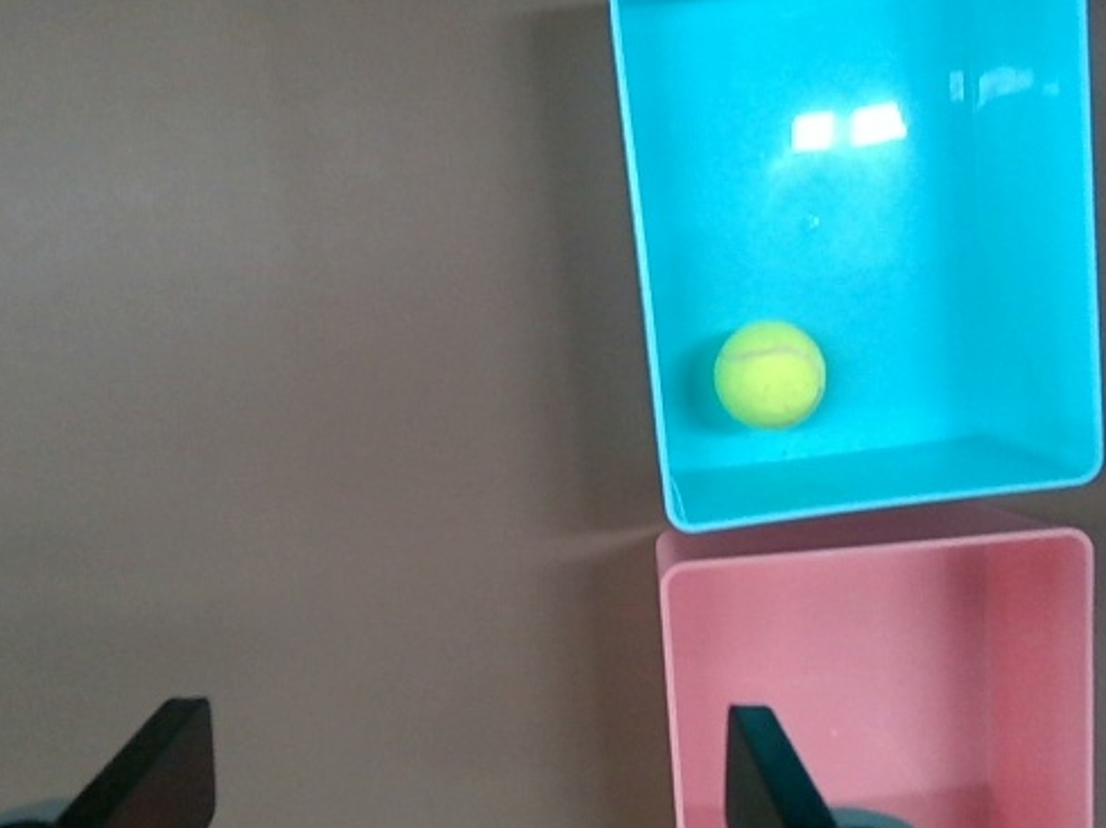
With the tennis ball @ column 767, row 367 as the fixed target, is the pink bin @ column 914, row 641 moved down or up in the image?
[A] down
[B] up
=> [B] up
With the pink bin @ column 914, row 641 as the fixed target, is the blue bin @ column 853, row 64 moved down or up in the image?
[A] down
[B] up
=> [A] down
Is the tennis ball @ column 767, row 367 slimmer than 10cm?
[A] Yes
[B] No
=> [A] Yes
right or left: to end up in the horizontal centre of the frame, which way does the pink bin @ column 914, row 641 move?
[A] left
[B] right
=> [A] left
